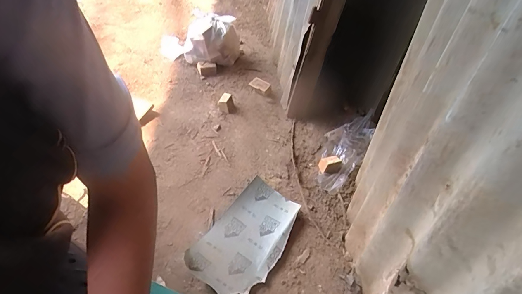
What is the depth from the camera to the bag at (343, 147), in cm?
77.5
